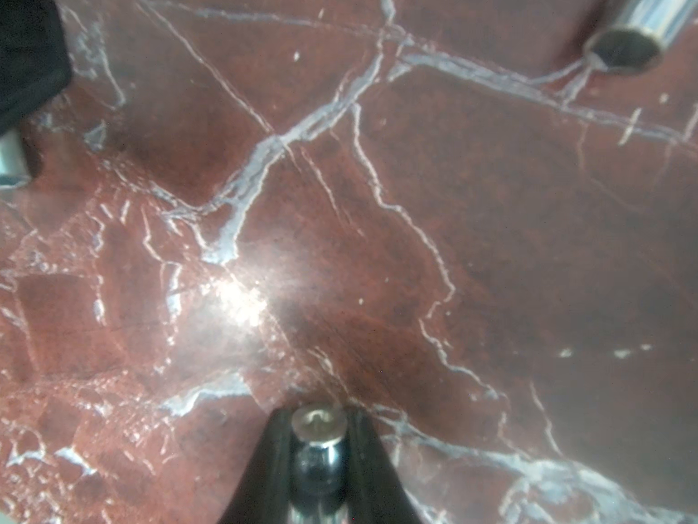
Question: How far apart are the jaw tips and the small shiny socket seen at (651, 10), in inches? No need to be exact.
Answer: 5 inches

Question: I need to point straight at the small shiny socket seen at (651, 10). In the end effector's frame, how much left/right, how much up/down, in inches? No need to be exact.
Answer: 3 inches right; 4 inches up

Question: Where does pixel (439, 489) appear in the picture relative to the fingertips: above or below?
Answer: below

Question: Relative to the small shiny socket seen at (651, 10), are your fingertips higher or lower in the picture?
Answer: lower

